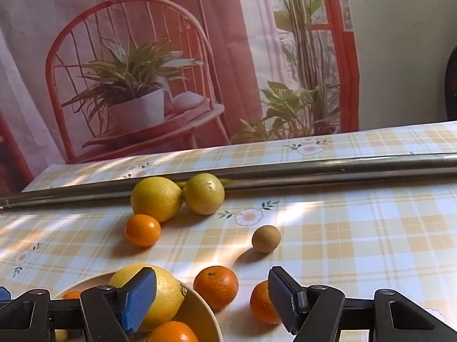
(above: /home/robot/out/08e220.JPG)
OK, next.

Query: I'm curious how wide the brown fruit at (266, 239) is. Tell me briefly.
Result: The brown fruit at (266, 239): about 3.0 centimeters.
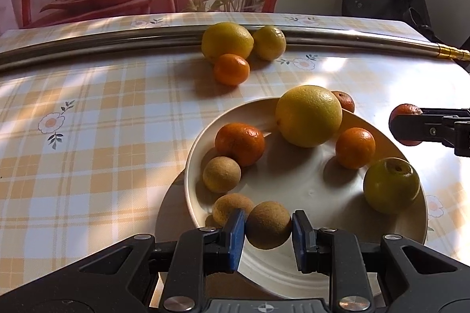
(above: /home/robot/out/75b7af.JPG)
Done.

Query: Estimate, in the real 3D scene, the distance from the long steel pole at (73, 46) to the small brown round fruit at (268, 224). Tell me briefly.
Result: The distance is about 34.8 centimeters.
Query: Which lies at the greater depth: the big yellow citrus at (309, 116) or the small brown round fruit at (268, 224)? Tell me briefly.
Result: I'd go with the big yellow citrus.
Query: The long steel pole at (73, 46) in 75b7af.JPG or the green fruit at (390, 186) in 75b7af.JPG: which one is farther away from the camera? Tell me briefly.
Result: The more distant is the long steel pole.
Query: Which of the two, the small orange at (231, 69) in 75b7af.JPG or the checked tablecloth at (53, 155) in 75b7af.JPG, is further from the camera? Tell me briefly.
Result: Looks like the small orange.
